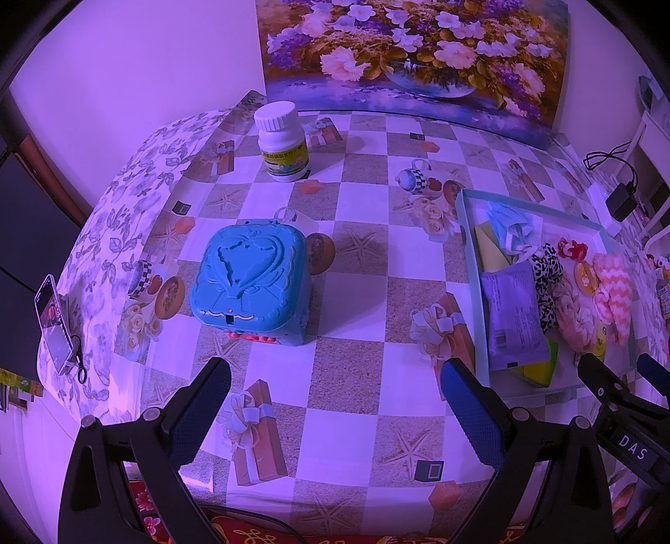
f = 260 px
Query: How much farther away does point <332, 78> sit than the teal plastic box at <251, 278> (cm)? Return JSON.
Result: {"estimate_cm": 19}
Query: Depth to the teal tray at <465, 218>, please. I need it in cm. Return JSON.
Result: {"estimate_cm": 24}
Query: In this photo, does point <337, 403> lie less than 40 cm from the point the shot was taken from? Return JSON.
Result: {"estimate": true}
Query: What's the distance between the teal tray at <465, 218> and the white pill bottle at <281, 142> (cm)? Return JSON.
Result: {"estimate_cm": 22}
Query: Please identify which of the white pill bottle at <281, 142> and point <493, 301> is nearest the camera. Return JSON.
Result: {"estimate": "point <493, 301>"}
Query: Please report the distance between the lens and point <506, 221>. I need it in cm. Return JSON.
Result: {"estimate_cm": 21}
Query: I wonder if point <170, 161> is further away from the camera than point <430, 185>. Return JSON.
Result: {"estimate": true}
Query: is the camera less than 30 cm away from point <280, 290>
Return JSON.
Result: {"estimate": true}
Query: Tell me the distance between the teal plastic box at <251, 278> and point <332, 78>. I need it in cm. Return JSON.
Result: {"estimate_cm": 43}
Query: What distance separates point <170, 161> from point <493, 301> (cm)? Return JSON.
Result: {"estimate_cm": 57}
